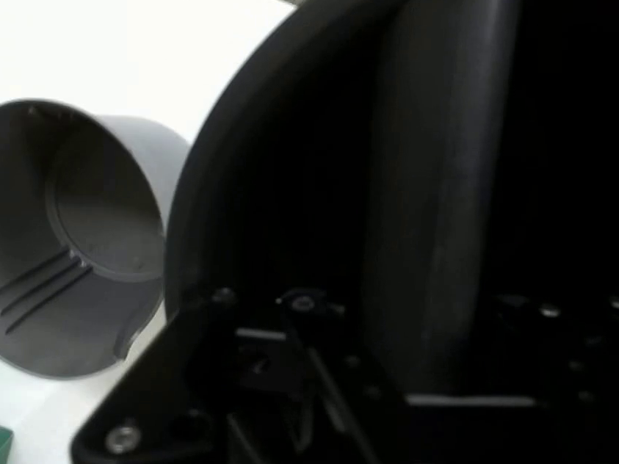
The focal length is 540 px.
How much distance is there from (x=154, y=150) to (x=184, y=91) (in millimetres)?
95

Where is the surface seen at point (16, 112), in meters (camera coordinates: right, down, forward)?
(-0.190, -0.077, 0.343)

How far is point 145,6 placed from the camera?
1.431 ft

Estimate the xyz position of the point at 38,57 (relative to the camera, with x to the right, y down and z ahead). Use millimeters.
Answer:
(-229, -148, 448)

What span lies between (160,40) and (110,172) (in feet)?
0.390

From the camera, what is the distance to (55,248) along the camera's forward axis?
1.529 feet

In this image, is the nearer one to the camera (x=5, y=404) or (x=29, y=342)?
(x=29, y=342)

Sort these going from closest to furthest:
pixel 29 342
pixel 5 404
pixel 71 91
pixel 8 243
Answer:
pixel 29 342
pixel 8 243
pixel 71 91
pixel 5 404

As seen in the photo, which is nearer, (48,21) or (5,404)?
(48,21)

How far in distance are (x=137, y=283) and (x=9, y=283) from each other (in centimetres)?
10.2

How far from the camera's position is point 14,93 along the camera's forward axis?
45.5 centimetres

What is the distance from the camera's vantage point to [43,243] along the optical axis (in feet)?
1.498

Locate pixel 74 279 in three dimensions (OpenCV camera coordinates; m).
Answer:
(-0.204, 0.041, 0.464)

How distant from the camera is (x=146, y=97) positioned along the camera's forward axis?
452mm

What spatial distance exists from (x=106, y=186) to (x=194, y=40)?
14.6 centimetres

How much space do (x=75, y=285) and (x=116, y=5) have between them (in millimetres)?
238

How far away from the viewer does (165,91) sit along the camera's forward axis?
45.0cm

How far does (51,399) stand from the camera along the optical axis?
1.704 feet

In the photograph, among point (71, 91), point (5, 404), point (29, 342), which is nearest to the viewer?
point (29, 342)

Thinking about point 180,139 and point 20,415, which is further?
point 20,415

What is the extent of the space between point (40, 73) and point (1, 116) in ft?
0.447

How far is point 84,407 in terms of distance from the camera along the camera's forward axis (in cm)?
52.1

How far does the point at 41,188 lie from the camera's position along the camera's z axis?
45.0cm
